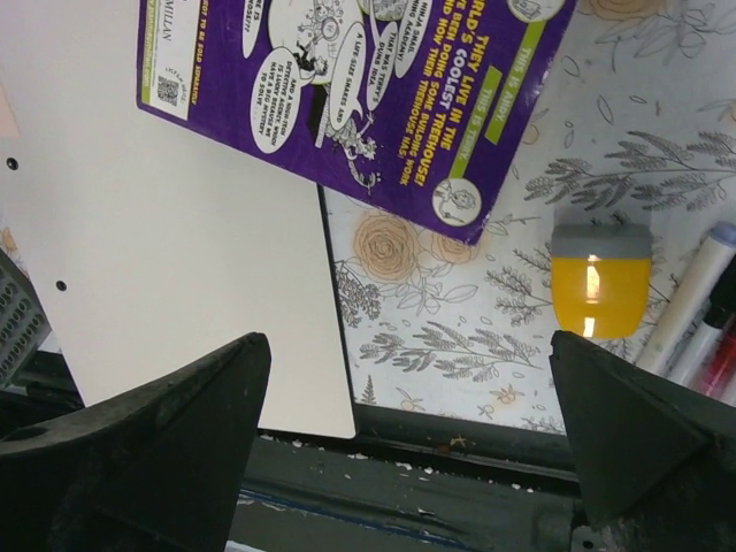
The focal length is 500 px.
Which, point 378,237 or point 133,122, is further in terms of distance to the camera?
point 133,122

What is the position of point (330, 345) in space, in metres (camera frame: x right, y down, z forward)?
(-0.023, 0.044, 0.318)

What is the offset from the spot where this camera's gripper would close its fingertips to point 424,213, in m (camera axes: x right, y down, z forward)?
(0.015, -0.050, 0.092)

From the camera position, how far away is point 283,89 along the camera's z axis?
24.4 cm

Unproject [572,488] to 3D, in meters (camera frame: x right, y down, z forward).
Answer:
(0.125, 0.130, 0.291)

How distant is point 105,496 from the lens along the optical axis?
7.4 cm

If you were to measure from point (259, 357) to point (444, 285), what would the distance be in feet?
0.501

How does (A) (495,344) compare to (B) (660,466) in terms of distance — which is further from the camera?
(A) (495,344)

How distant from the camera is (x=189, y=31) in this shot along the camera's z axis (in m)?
0.249

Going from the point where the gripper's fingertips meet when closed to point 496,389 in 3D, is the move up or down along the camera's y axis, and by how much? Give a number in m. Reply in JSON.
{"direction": "down", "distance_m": 0.046}

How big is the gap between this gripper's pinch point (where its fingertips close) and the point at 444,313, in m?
0.136

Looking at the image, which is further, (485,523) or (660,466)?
(485,523)

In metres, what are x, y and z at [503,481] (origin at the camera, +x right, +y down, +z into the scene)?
(0.085, 0.130, 0.305)

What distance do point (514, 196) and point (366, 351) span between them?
0.133 metres

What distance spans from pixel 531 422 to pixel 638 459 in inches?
8.11

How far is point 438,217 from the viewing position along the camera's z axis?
239mm

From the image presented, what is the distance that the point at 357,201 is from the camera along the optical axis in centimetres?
27.9

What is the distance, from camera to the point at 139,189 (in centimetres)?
32.1

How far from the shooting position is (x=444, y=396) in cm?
30.0

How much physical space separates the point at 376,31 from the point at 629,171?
0.425 ft

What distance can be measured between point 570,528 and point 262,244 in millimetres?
255

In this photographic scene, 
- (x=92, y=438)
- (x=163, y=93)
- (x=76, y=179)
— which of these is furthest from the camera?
(x=76, y=179)

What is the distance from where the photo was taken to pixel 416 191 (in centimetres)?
23.8

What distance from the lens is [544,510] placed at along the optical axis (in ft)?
0.977

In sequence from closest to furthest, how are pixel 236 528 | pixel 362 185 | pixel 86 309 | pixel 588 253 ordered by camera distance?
pixel 588 253 < pixel 362 185 < pixel 86 309 < pixel 236 528

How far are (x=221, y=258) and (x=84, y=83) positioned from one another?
126 millimetres

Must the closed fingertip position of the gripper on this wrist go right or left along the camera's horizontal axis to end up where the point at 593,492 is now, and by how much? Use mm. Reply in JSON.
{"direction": "right", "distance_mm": 40}
